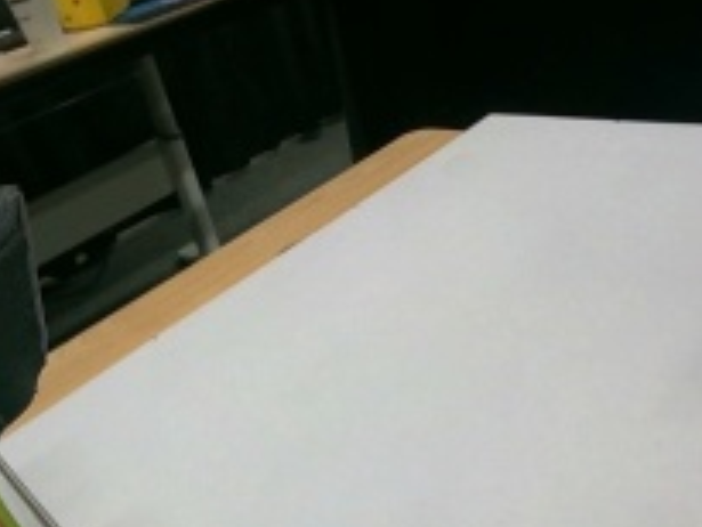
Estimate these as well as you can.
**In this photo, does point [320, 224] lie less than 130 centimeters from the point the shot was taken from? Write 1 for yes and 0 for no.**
1

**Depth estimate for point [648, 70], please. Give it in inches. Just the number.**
41.3

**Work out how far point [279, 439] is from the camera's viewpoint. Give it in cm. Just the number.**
37.3

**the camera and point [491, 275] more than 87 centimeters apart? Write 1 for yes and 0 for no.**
0

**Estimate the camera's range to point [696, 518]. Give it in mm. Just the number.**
282

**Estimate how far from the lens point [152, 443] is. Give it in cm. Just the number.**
39.3

